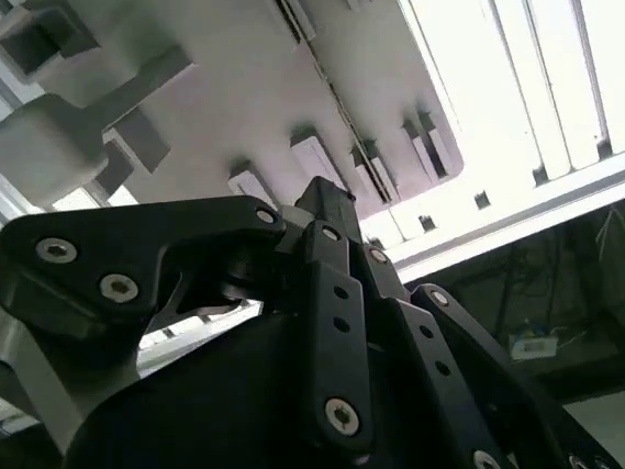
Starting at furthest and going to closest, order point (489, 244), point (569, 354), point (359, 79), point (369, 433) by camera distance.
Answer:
point (569, 354)
point (489, 244)
point (359, 79)
point (369, 433)

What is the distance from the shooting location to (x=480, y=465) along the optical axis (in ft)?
0.22

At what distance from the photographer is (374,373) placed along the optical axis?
0.292 ft

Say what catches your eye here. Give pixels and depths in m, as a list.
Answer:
- thick grey post [51, 142]: 0.131 m
- ribbed desk [517, 64]: 0.253 m
- dark floor [586, 317]: 1.439 m
- grey plate [222, 76]: 0.253 m

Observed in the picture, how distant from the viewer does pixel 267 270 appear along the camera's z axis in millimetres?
116

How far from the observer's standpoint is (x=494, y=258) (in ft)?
4.17

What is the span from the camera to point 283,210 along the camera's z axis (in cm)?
13.6

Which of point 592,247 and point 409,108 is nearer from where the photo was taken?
point 409,108

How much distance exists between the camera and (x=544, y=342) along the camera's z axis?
1491mm

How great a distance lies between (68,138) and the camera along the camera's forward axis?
5.25 inches

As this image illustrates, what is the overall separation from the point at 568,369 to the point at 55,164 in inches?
70.44

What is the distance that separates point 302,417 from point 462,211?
273 mm

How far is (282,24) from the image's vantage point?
21.7 centimetres

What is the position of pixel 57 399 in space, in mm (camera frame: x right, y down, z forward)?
(-40, 26, 67)

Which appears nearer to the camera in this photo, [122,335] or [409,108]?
[122,335]

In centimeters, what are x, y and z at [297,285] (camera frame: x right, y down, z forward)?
(-0.4, 1.2, 10.4)

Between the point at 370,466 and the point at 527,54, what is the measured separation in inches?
10.12

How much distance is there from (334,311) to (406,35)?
203 millimetres
